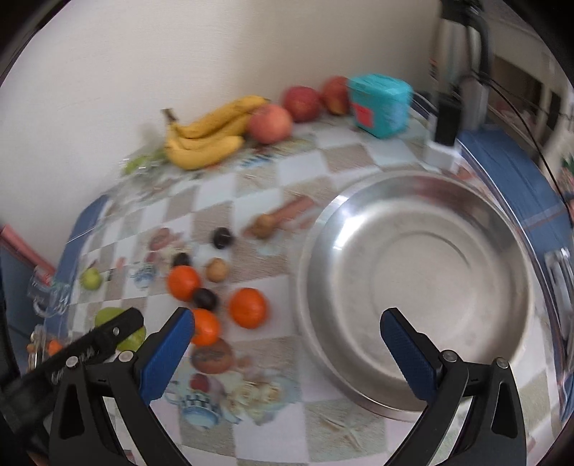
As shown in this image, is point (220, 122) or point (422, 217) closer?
point (422, 217)

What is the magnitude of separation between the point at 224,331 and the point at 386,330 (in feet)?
0.525

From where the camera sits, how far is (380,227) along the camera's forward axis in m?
0.212

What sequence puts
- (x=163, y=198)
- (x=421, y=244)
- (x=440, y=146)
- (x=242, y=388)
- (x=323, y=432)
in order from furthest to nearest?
(x=163, y=198), (x=440, y=146), (x=421, y=244), (x=242, y=388), (x=323, y=432)

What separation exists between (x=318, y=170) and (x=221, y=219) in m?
0.144

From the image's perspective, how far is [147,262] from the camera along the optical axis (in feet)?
0.932

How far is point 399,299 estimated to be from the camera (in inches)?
6.83

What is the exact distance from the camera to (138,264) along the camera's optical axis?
0.949 ft

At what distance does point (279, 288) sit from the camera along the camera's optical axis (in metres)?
0.211

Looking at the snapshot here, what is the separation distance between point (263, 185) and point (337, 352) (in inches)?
8.91

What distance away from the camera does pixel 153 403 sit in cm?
16.9

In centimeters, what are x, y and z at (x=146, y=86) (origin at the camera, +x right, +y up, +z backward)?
(-31.2, 35.8, -31.8)

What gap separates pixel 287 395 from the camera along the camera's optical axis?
15.5 centimetres

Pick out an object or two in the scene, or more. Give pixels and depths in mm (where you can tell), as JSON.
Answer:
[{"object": "empty steel bowl", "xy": [416, 286], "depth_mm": 174}, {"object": "checkered table", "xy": [272, 444]}, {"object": "checked worktop", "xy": [258, 201], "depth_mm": 277}]

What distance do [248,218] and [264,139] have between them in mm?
151

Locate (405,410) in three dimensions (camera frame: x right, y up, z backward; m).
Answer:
(0.081, -0.110, -0.100)

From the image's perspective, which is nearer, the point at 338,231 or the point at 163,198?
the point at 338,231

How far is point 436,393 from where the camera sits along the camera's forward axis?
0.047 m
